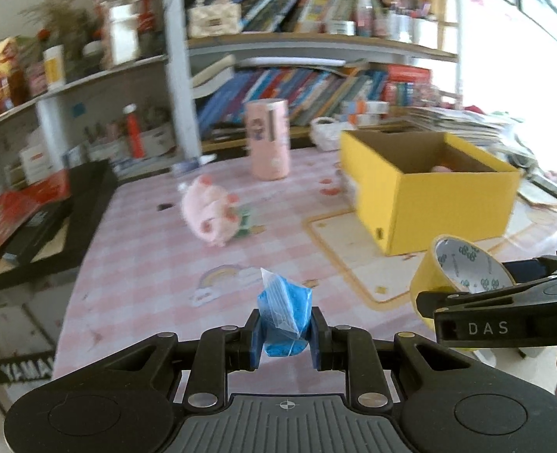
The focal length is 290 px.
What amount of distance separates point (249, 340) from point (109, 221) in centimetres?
52.4

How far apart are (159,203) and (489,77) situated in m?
1.793

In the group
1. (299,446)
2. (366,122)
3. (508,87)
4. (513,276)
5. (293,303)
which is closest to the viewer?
(299,446)

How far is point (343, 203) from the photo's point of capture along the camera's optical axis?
0.496 m

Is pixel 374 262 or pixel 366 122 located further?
pixel 366 122

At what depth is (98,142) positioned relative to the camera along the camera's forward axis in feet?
2.494

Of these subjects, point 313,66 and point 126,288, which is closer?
point 126,288

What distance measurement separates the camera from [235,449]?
4.3cm

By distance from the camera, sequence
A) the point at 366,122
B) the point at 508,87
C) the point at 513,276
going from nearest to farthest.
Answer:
1. the point at 513,276
2. the point at 366,122
3. the point at 508,87

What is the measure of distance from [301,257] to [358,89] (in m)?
0.708

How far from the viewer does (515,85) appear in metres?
1.256

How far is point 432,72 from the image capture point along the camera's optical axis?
0.899m

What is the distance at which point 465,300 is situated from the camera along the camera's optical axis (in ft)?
0.420

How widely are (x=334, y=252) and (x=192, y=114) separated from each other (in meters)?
0.509

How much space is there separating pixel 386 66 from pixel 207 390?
3.580 feet

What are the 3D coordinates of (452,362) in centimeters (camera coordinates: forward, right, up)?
(6.9, 5.2, -4.0)

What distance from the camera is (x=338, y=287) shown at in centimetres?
32.6

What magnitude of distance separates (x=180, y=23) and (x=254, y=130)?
344mm

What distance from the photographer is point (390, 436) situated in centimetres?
4.4

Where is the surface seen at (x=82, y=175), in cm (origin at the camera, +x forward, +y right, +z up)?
(59.7, -48.5, 13.3)

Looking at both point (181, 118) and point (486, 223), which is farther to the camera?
point (181, 118)

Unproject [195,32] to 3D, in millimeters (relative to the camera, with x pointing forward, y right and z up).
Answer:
(570, -204, 472)

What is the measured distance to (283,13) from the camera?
665 millimetres
